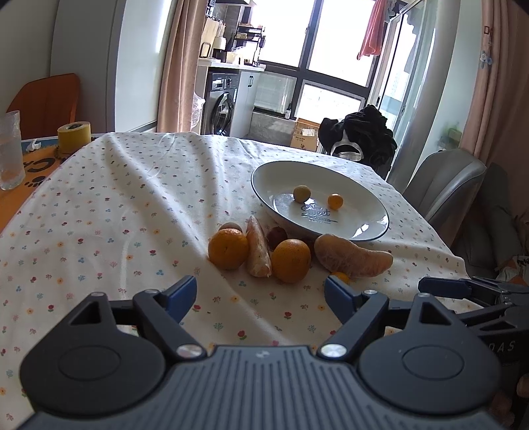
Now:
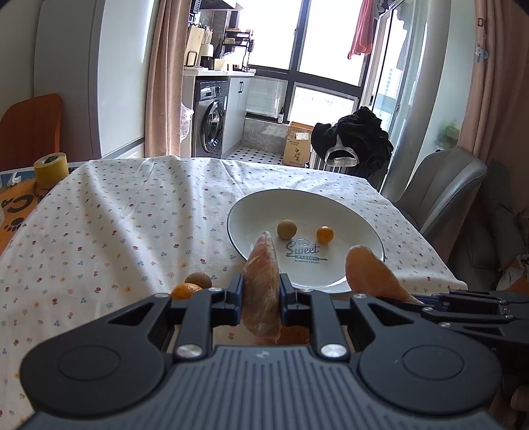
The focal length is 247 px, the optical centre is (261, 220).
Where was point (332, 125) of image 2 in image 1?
[339, 120]
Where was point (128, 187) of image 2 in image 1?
[152, 154]
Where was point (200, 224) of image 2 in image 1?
[223, 185]
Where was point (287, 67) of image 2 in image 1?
[296, 64]
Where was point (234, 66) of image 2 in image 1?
[245, 61]
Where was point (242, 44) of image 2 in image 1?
[253, 40]
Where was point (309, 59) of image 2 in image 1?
[319, 58]
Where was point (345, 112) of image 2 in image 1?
[351, 110]
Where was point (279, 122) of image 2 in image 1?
[286, 118]
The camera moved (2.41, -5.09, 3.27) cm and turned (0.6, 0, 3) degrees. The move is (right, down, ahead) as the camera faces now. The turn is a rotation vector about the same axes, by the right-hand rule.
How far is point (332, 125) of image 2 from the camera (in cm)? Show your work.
In image 1: (339, 120)
Lens distortion: too large to triangulate
Depth ≈ 127.4 cm
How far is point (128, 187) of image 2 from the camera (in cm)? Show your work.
In image 1: (152, 154)
Lens distortion: too large to triangulate
Depth ≈ 38.9 cm
